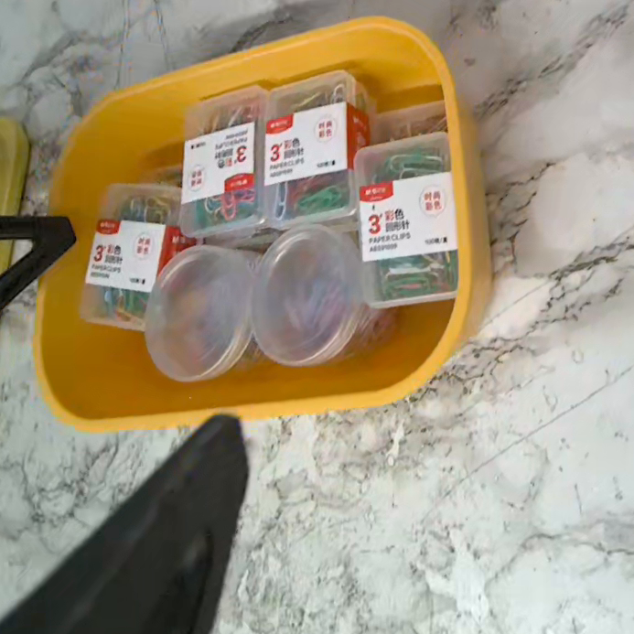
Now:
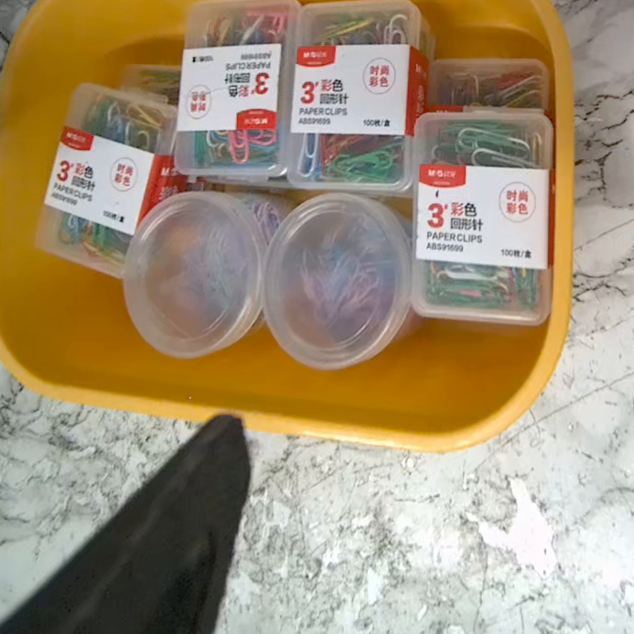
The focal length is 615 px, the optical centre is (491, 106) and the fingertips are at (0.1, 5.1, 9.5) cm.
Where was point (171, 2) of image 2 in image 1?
[178, 113]
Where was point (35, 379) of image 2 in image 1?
[77, 419]
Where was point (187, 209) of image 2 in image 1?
[191, 261]
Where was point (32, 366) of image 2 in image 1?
[77, 412]
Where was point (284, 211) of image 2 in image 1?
[265, 250]
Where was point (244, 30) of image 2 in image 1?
[229, 119]
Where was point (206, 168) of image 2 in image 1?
[206, 229]
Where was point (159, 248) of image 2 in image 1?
[172, 298]
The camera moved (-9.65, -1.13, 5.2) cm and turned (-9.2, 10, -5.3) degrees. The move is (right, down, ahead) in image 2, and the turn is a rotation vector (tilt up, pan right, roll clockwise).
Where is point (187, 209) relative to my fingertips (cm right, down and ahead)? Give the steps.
Same point in image 1: (191, 261)
Lens distortion: small
Without the rotation = (191, 261) rotated by (9.2, -10, 5.3) degrees = (44, 135)
Shift in x = 44 - 187 = -143 px
Pixels from centre = 44 - 491 = -447 px
Depth = (focal length * move right - pixels from centre * move ahead) / shift = (615 * (-9.65) - (-447) * 5.2) / (-143) = (-5934.75 - (-2324.4)) / (-143) = -3610.35 / (-143) = 25.2 cm
Right of the camera ~ -12.5 cm
Down from the camera ~ 3.9 cm
Offset = (right, down, depth) - fingertips = (-12.5, 3.9, 25.2) - (0.1, 5.1, 9.5) = (-12.6, -1.2, 15.7) cm
Between the fingers? no
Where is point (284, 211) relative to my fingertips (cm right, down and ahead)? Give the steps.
Same point in image 1: (265, 250)
Lens distortion: small
Without the rotation = (265, 250) rotated by (9.2, -10, 5.3) degrees = (131, 129)
Shift in x = 131 - 284 = -153 px
Pixels from centre = 131 - 491 = -360 px
Depth = (focal length * move right - pixels from centre * move ahead) / shift = (615 * (-9.65) - (-360) * 5.2) / (-153) = (-5934.75 - (-1872)) / (-153) = -4062.75 / (-153) = 26.6 cm
Right of the camera ~ -8.9 cm
Down from the camera ~ 4.2 cm
Offset = (right, down, depth) - fingertips = (-8.9, 4.2, 26.6) - (0.1, 5.1, 9.5) = (-9.0, -0.9, 17.1) cm
Between the fingers? no
